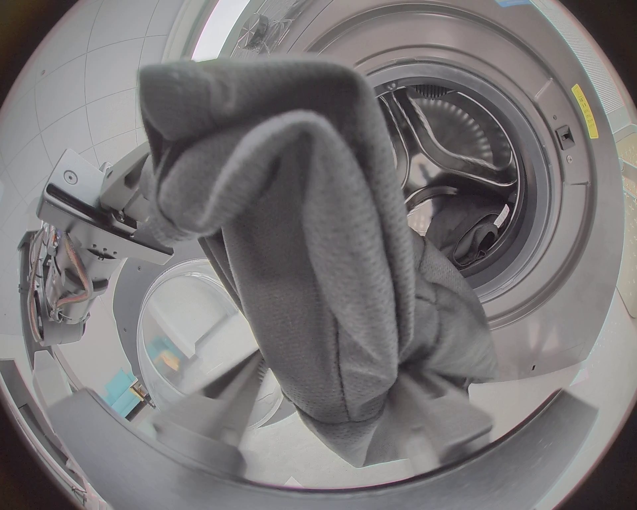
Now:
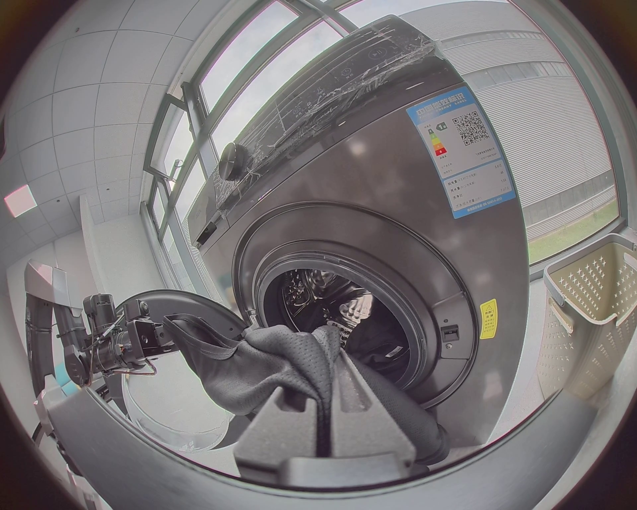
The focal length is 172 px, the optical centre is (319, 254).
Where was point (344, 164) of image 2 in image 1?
out of view
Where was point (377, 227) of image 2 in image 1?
[442, 19]
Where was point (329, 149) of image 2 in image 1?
out of view
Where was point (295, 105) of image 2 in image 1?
out of view
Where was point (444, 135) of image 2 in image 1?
out of view
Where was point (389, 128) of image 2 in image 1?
out of view
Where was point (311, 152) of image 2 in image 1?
out of view
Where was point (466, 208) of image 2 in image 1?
out of view
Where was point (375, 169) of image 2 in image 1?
out of view
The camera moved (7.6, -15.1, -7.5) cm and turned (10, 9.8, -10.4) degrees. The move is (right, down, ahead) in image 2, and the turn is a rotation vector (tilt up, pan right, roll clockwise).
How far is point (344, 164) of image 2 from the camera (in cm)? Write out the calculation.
Same point in image 1: out of view, so can't triangulate
Depth ≈ 16.2 cm
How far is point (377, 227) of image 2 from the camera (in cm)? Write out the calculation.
Same point in image 1: (442, 19)
Lens distortion: too large to triangulate
Depth ≈ 17.4 cm
